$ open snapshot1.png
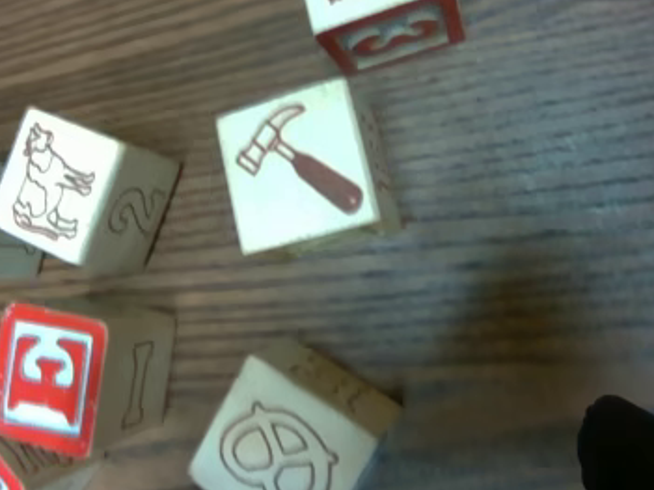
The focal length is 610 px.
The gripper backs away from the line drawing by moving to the right.
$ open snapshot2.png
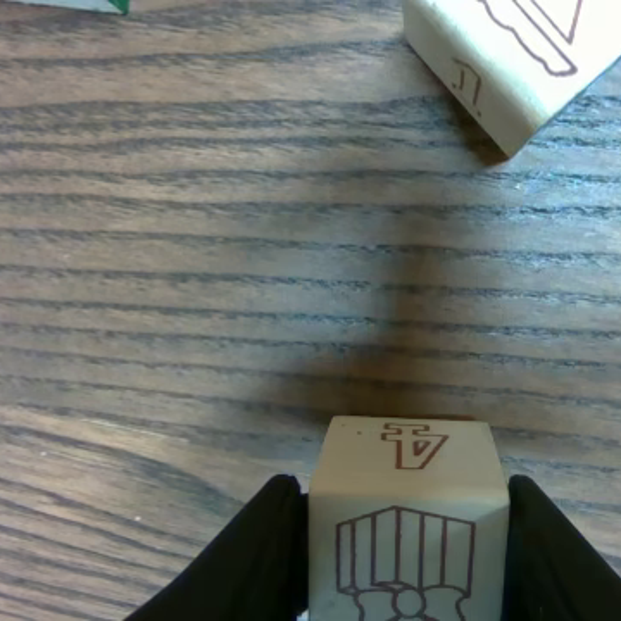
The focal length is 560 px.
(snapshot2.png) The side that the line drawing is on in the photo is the right.
